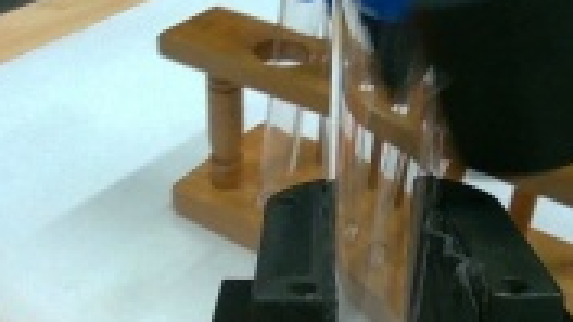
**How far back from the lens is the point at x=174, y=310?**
27 centimeters.

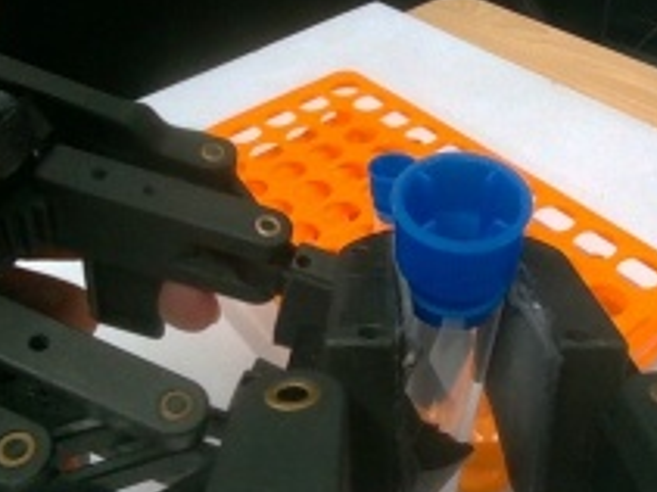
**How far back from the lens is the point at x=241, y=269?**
14 centimeters.

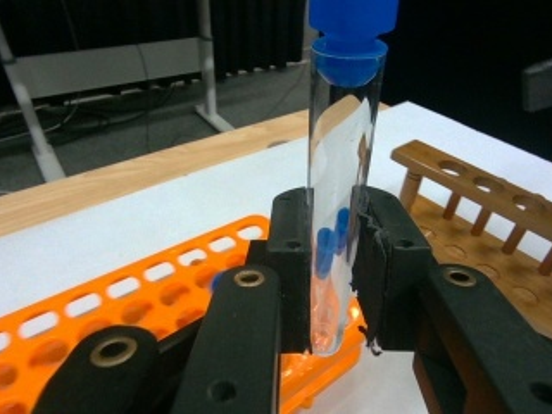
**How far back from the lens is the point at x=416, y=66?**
114 centimeters.

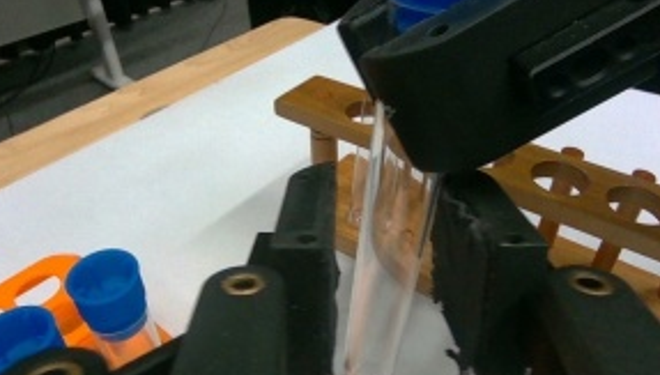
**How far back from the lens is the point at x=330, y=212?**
9 centimeters.

